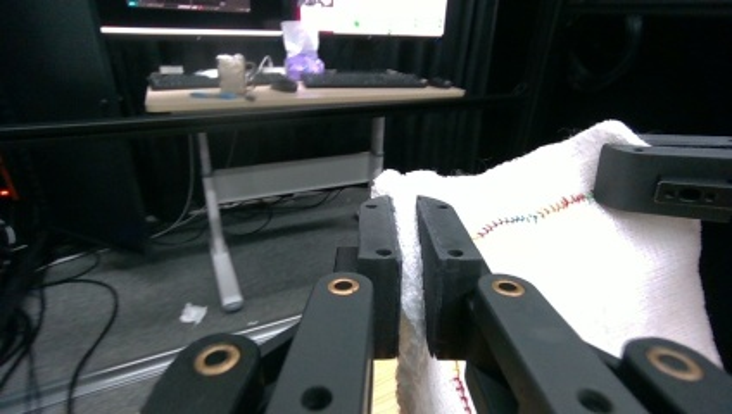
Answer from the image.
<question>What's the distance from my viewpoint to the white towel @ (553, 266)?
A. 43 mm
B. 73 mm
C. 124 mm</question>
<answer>C.</answer>
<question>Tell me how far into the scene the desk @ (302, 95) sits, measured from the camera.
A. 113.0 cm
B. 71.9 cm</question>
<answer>A.</answer>
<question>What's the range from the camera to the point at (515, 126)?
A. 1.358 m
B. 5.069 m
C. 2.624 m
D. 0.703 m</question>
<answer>A.</answer>
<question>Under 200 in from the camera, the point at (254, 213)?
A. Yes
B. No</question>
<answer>A.</answer>
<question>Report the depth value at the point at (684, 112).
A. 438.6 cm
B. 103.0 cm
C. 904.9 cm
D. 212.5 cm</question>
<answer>B.</answer>
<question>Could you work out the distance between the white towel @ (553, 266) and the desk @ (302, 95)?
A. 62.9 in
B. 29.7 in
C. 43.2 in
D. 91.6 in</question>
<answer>C.</answer>
